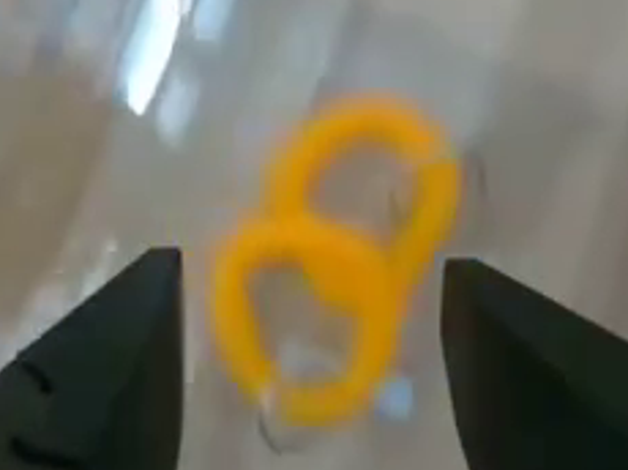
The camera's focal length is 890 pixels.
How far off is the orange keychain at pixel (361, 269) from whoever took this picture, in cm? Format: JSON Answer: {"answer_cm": 24.3}
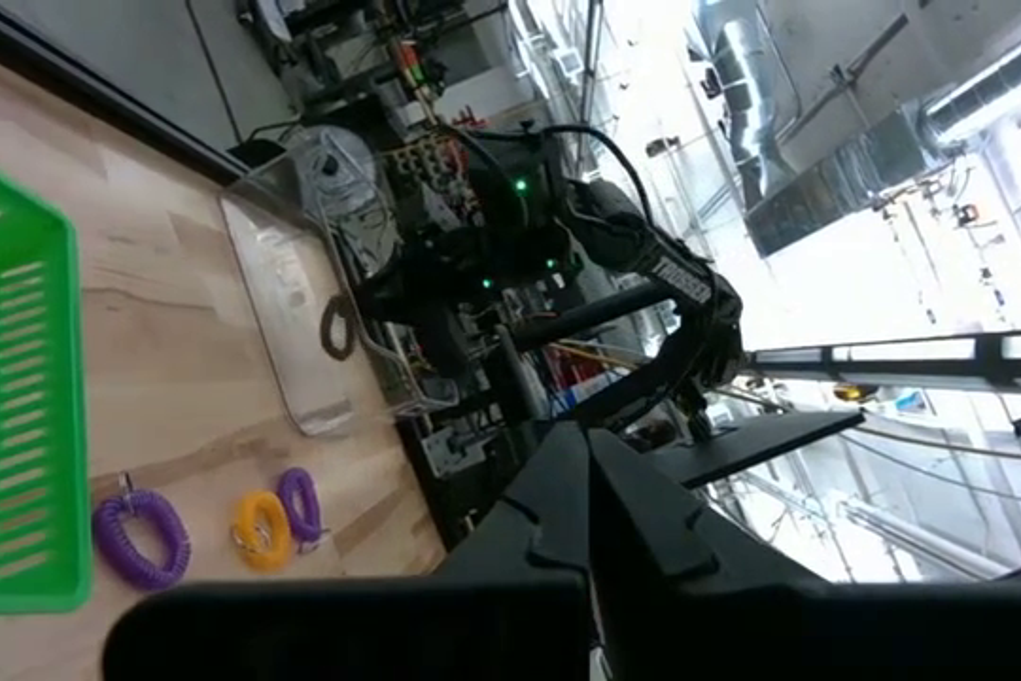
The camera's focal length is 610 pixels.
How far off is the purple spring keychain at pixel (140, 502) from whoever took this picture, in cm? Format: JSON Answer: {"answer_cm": 33.5}
